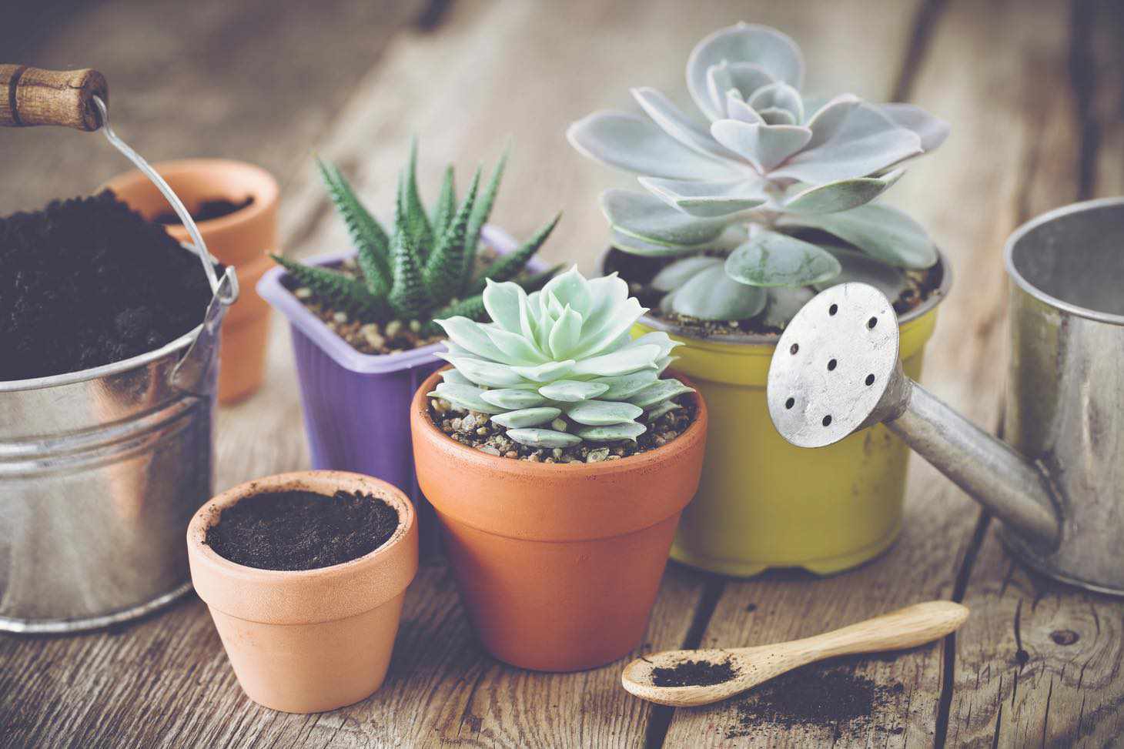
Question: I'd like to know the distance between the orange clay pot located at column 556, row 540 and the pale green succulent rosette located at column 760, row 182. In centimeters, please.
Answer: about 14.6 centimeters

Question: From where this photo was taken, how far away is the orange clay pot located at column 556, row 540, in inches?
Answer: about 20.6 inches

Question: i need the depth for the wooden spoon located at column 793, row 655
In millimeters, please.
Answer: about 547 millimeters

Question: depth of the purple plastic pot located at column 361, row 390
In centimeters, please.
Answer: about 58.9 centimeters

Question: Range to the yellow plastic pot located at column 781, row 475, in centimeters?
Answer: about 57.7 centimeters

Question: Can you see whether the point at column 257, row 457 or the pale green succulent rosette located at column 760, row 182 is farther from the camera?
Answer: the point at column 257, row 457

